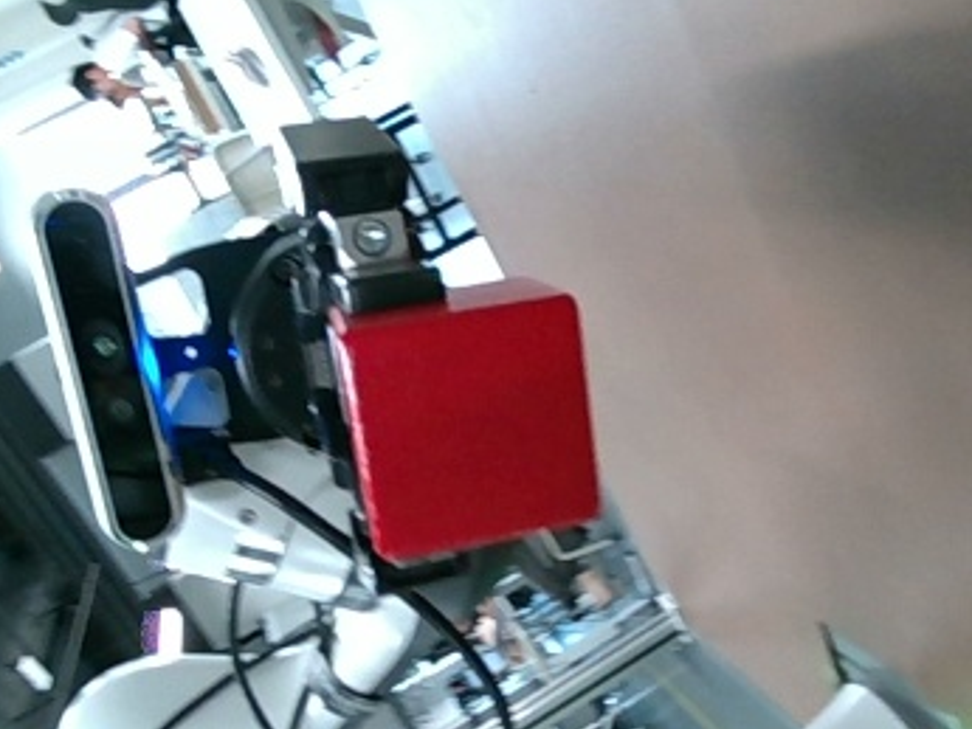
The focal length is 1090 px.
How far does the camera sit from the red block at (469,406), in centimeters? 23.3
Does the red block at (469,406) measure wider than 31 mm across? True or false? true
